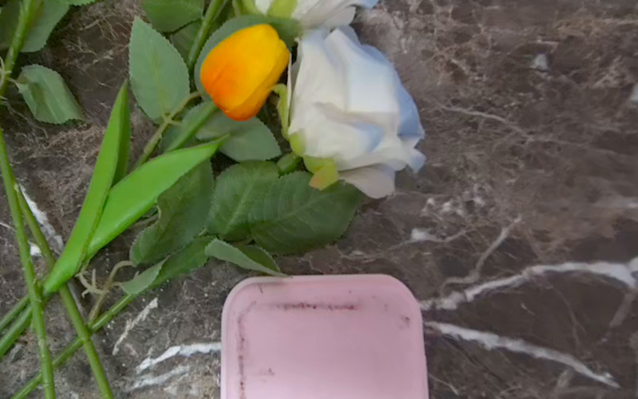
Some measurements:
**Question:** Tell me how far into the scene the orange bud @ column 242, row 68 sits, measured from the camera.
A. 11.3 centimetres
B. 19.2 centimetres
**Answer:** B.

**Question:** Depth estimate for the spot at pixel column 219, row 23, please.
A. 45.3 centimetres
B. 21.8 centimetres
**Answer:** B.

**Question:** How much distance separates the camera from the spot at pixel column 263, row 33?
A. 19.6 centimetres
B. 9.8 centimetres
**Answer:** A.

